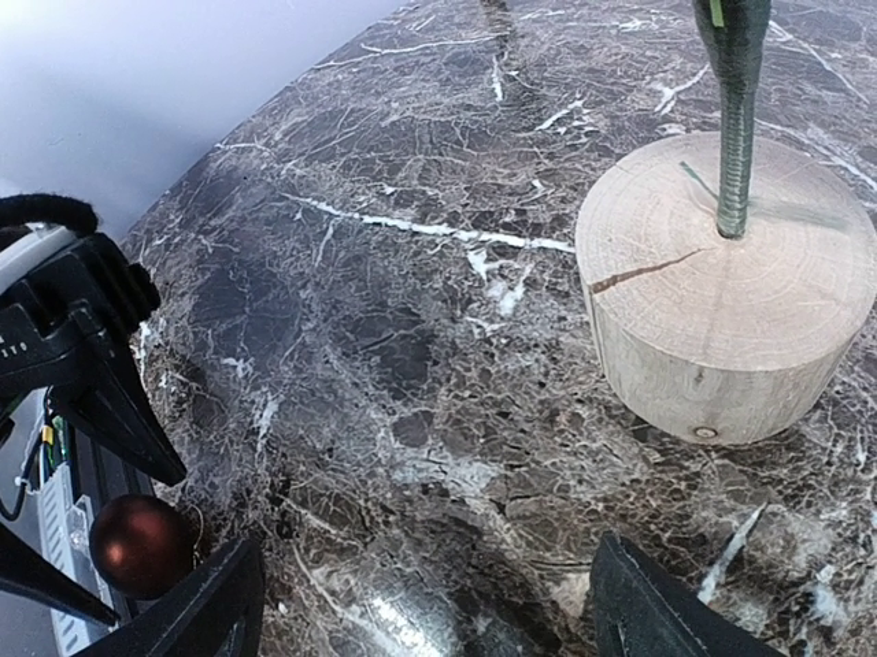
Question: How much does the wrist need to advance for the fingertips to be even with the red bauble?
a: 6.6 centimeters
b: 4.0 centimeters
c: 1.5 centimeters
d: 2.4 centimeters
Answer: b

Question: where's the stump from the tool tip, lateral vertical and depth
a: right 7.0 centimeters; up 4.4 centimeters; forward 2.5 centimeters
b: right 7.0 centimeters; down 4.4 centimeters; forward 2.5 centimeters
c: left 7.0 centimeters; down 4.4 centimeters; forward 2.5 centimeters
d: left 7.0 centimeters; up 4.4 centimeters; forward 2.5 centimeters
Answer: a

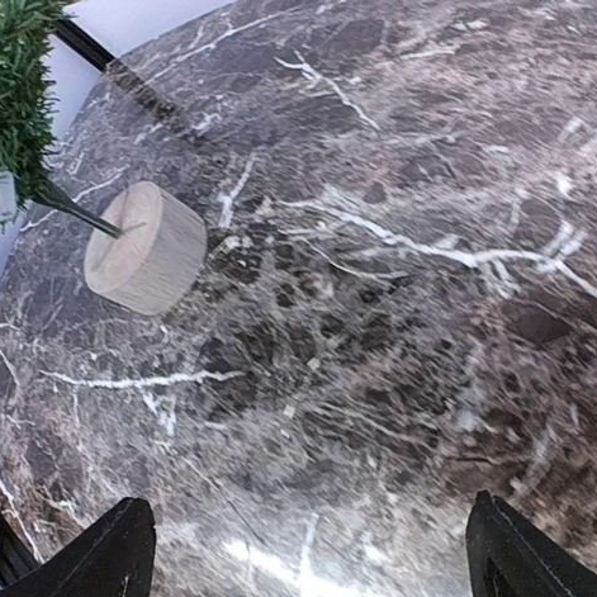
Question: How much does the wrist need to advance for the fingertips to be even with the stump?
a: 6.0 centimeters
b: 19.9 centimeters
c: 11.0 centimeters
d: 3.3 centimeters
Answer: b

